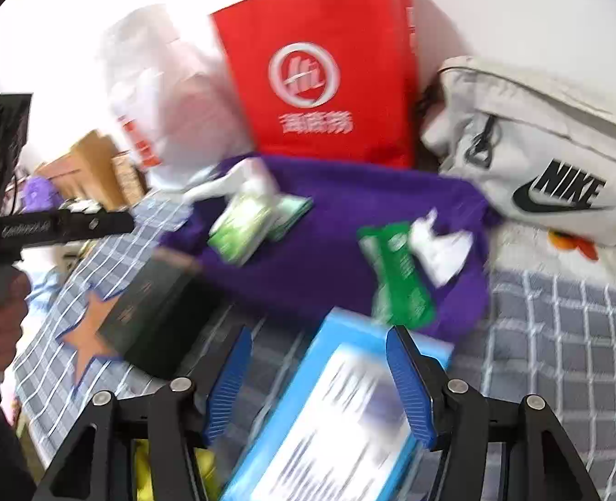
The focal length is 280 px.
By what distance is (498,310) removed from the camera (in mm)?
211

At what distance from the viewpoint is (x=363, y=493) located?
0.357 feet

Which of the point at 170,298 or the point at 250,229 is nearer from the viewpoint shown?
the point at 170,298

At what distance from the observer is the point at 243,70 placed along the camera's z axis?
0.31 metres

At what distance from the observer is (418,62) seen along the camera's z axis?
0.31 meters

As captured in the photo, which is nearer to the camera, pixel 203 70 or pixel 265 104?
pixel 265 104

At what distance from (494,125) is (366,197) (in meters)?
0.18

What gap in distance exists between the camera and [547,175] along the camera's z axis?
21.0 centimetres

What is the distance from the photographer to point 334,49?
248 millimetres

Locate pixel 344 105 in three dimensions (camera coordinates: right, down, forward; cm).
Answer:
(4.1, -17.1, 29.8)

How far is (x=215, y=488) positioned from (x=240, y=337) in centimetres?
18.0

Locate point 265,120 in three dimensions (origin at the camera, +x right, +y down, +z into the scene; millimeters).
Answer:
(-61, -184, 367)

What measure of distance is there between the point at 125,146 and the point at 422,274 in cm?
95.7

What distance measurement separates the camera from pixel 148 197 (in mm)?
489

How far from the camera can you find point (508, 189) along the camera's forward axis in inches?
9.90

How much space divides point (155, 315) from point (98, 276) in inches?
10.38

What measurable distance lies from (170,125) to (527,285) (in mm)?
482

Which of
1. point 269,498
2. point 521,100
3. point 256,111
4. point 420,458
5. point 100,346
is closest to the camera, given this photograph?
point 269,498

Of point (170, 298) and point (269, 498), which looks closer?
point (269, 498)

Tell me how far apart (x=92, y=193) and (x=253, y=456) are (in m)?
1.29

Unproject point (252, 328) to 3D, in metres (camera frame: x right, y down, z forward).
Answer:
(-0.054, 0.075, 0.262)

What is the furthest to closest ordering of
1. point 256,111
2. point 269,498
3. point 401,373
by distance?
point 256,111
point 269,498
point 401,373

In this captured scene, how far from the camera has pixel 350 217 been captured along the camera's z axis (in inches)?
12.93
